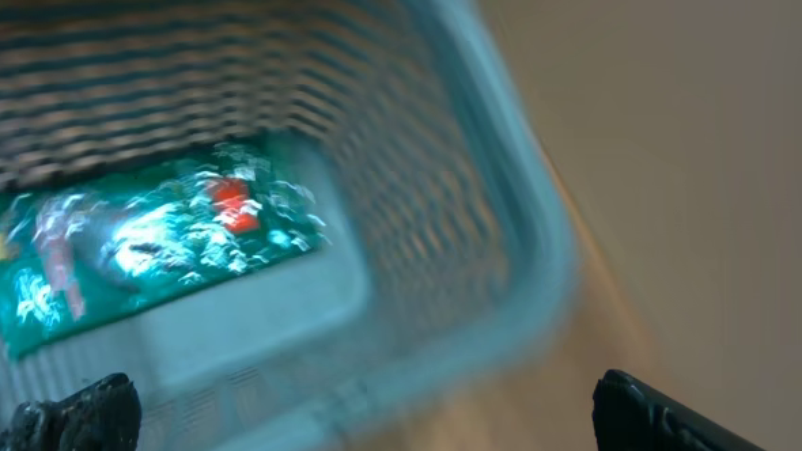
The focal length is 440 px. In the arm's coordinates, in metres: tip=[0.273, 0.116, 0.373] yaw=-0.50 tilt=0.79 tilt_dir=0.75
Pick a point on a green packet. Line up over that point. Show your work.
Green packet: at (93, 249)
Where the gripper would land: (251, 375)
Offset right in the image ≈ -0.153 m
Offset up in the image ≈ 0.110 m
Image right, in the arm's axes = (cos(yaw), sin(yaw)) = (cos(-0.50), sin(-0.50)) = (0.878, -0.479)
Image up, in the arm's axes = (-sin(yaw), cos(yaw)) = (0.479, 0.878)
Move = offset right × image right + offset up × image up = -0.153 × (0.878, -0.479) + 0.110 × (0.479, 0.878) = (-0.082, 0.170) m
Target = tip + move = (0.273, 0.116) + (-0.082, 0.170) = (0.191, 0.286) m
Length of the move = √((-0.082)² + 0.170²) = 0.189 m
Lined up before moving (within 0.02 m)? 0.189 ≥ 0.02, so no
